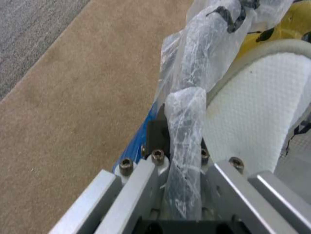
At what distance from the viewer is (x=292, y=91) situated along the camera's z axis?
0.428ft

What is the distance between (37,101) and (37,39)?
17.2 cm

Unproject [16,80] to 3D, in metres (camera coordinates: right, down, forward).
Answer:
(-0.371, -0.074, 0.412)

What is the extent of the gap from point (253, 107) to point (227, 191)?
0.304 feet

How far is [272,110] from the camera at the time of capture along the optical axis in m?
0.14

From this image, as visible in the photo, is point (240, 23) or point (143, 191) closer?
point (143, 191)

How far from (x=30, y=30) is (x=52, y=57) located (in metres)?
0.12

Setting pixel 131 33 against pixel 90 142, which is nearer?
pixel 90 142

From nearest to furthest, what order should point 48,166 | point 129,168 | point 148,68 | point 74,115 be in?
point 129,168 → point 48,166 → point 74,115 → point 148,68

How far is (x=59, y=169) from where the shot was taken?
13.60 inches

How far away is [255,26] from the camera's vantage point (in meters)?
0.10

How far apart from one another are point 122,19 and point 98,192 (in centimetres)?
55.2

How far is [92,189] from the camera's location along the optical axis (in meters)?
0.07

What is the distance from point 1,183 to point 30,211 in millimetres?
77

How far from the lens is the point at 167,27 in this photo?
0.56m

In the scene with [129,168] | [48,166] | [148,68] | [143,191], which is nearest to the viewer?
[143,191]

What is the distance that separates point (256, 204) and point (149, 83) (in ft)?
1.36

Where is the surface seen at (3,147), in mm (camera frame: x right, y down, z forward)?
(-339, 49, 345)

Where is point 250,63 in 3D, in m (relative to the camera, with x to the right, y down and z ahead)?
(0.082, -0.036, 0.138)

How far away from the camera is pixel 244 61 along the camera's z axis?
13.8 cm

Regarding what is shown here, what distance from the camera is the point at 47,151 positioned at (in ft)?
1.17

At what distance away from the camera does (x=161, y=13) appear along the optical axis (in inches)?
22.91

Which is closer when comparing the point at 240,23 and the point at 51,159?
the point at 240,23
